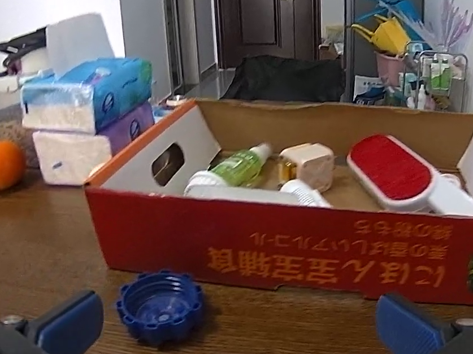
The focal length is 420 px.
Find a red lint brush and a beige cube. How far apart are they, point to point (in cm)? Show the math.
Red lint brush: pixel (395, 178), depth ~ 34.6 cm
Beige cube: pixel (311, 167), depth ~ 37.5 cm
Difference in the image plane ~ 7.1 cm
Depth difference = 37.5 - 34.6 = 2.9 cm
Straight-line distance = sqrt(difference in the image plane**2 + depth difference**2) = sqrt(7.1**2 + 2.9**2) = 7.7 cm
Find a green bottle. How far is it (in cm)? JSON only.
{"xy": [240, 164], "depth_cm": 39.0}
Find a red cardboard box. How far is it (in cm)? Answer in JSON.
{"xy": [330, 252], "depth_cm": 24.8}
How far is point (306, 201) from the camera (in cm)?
32.0
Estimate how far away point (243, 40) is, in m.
4.477
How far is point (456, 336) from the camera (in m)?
0.080
